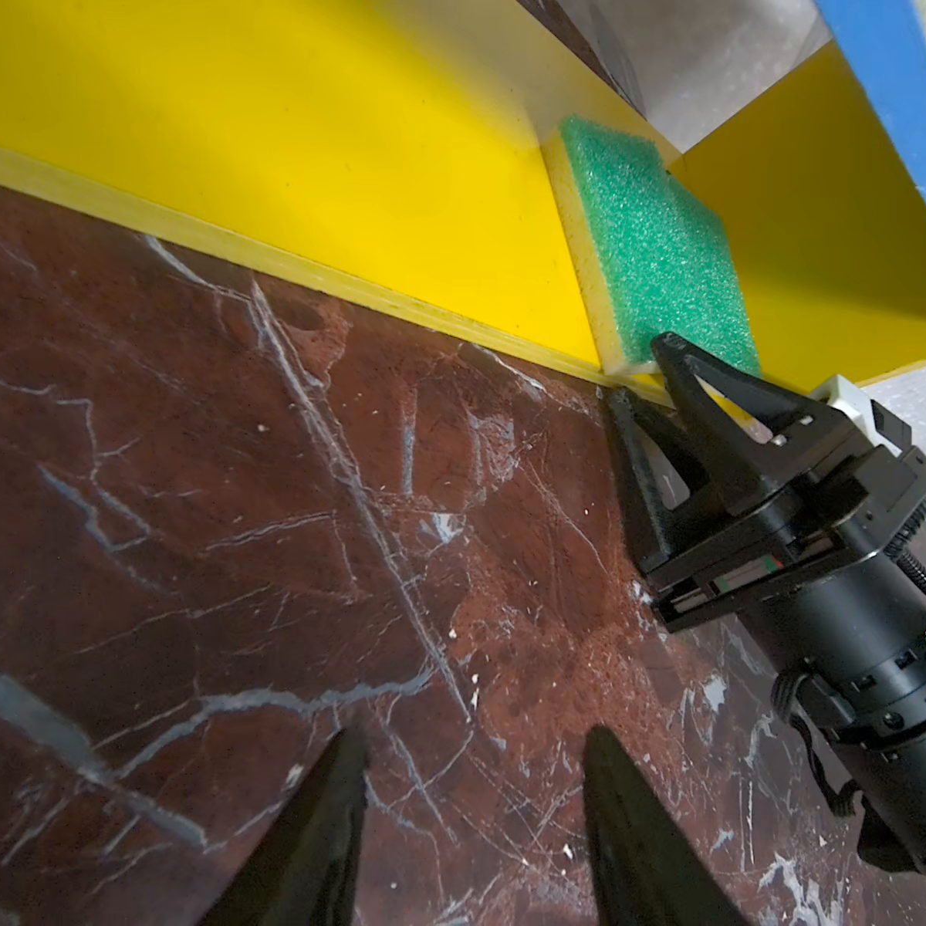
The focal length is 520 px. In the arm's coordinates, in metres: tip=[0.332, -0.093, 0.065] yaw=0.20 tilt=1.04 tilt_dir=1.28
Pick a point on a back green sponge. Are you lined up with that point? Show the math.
Back green sponge: at (649, 245)
Going straight down, the gripper lands at: (329, 742)
Offset right in the picture ≈ 0.137 m
Offset up in the picture ≈ 0.211 m
Picture right, in the arm's axes = (cos(yaw), sin(yaw)) = (cos(0.20), sin(0.20)) = (0.980, 0.199)
Picture up, in the arm's axes = (-sin(yaw), cos(yaw)) = (-0.199, 0.980)
Move = offset right · picture right + offset up · picture up = 0.137 · (0.980, 0.199) + 0.211 · (-0.199, 0.980) = (0.092, 0.234) m
Target = tip + move = (0.332, -0.093) + (0.092, 0.234) = (0.424, 0.141) m
Distance to move = √(0.092² + 0.234²) = 0.251 m
Lined up (within 0.02 m)? 0.251 ≥ 0.02, so no
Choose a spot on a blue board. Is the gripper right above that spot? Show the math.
Blue board: at (917, 85)
Going straight down, the gripper lands at: (329, 742)
Offset right in the picture ≈ 0.052 m
Offset up in the picture ≈ 0.121 m
Picture right, in the arm's axes = (cos(yaw), sin(yaw)) = (cos(0.20), sin(0.20)) = (0.980, 0.199)
Picture up, in the arm's axes = (-sin(yaw), cos(yaw)) = (-0.199, 0.980)
Move = offset right · picture right + offset up · picture up = 0.052 · (0.980, 0.199) + 0.121 · (-0.199, 0.980) = (0.027, 0.129) m
Target = tip + move = (0.332, -0.093) + (0.027, 0.129) = (0.359, 0.036) m
Distance to move = √(0.027² + 0.129²) = 0.132 m
Lined up (within 0.02 m)? 0.132 ≥ 0.02, so no
